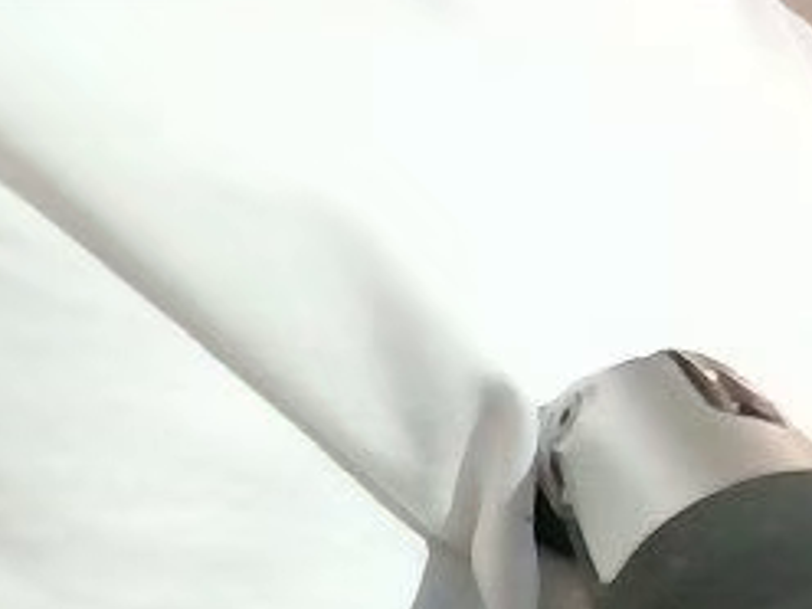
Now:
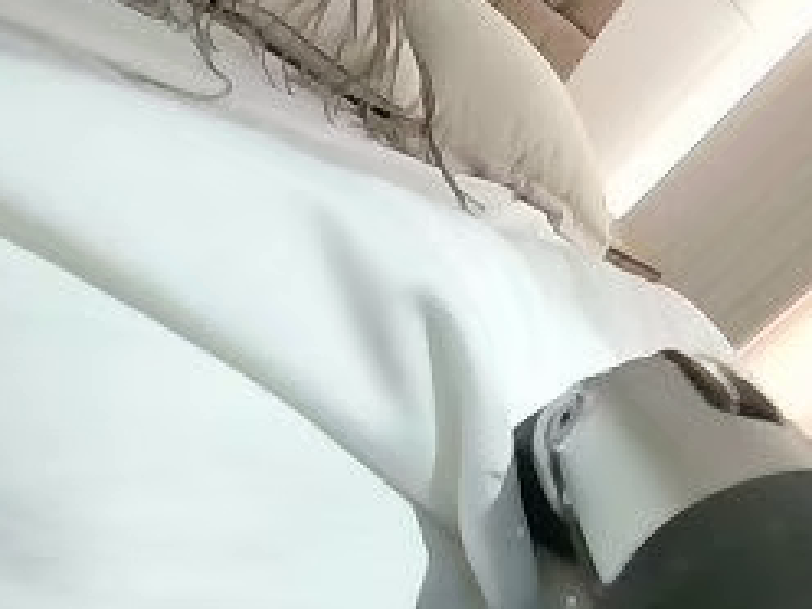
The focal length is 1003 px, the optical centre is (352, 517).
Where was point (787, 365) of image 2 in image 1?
out of view
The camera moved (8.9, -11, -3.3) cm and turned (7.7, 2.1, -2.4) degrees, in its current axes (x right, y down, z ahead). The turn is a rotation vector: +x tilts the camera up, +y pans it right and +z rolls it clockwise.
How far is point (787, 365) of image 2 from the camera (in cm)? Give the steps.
Match in image 1: out of view, so can't triangulate
Depth by eye ≈ 289.2 cm
